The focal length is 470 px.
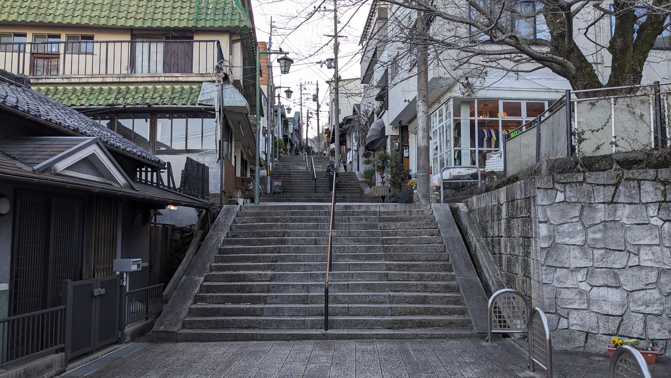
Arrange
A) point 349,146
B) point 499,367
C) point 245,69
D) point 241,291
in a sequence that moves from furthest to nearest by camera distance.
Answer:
point 349,146 > point 245,69 > point 241,291 > point 499,367

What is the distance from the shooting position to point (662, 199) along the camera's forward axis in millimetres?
6336

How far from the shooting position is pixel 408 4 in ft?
29.9

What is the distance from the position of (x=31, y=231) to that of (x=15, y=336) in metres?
1.83

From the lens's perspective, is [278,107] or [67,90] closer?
[67,90]

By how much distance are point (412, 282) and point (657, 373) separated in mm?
4008

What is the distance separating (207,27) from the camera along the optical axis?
46.8 ft

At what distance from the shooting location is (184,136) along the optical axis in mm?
13695

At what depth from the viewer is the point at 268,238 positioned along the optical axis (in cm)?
1038

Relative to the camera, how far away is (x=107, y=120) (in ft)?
44.4

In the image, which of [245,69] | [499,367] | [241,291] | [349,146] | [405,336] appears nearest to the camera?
[499,367]

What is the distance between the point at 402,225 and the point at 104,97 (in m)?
9.13

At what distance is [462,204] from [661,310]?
495cm

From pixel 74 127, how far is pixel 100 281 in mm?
2874

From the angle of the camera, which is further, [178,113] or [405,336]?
[178,113]

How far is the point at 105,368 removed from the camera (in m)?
6.12

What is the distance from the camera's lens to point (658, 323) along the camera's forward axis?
247 inches

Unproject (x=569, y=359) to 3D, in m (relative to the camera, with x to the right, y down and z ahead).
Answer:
(3.10, 2.26, 6.21)

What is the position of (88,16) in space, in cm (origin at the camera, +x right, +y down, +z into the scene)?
(-737, -513, 1398)

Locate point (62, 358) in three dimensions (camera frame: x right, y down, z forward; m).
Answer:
(-3.39, 2.11, 5.83)

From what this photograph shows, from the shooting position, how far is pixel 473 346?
702 cm

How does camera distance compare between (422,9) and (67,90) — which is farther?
(67,90)

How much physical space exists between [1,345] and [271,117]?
27002mm
